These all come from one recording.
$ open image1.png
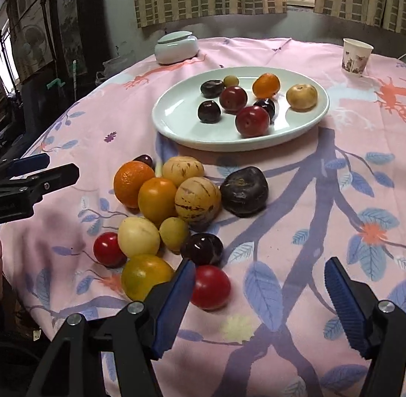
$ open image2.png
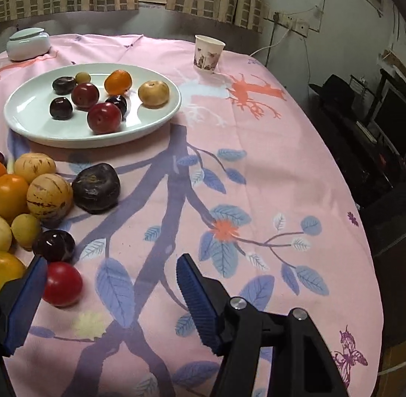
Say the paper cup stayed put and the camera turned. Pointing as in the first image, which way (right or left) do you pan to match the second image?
Right

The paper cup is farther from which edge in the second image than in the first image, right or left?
Right

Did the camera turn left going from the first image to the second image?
No

